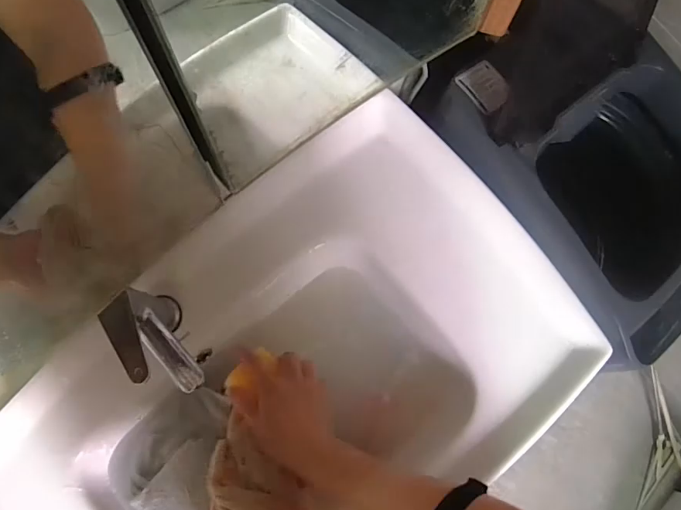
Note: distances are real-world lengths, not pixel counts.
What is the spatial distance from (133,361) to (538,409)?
1.537ft

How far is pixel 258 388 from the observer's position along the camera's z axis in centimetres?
47.6

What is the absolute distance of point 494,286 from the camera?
56.4cm

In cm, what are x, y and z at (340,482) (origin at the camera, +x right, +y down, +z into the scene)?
(0.3, 22.3, 43.1)

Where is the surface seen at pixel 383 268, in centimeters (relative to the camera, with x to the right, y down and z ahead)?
(5.2, 1.6, 58.4)

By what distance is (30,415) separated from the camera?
486 millimetres

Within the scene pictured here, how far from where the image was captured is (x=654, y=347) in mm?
558

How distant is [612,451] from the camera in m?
1.266

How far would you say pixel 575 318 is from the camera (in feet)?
1.821

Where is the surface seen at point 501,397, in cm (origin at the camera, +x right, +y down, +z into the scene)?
(20.2, 16.7, 54.2)

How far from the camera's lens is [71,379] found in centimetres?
50.3

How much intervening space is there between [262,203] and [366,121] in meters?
0.172

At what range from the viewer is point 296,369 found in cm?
50.2

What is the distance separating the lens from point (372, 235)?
58.8 centimetres
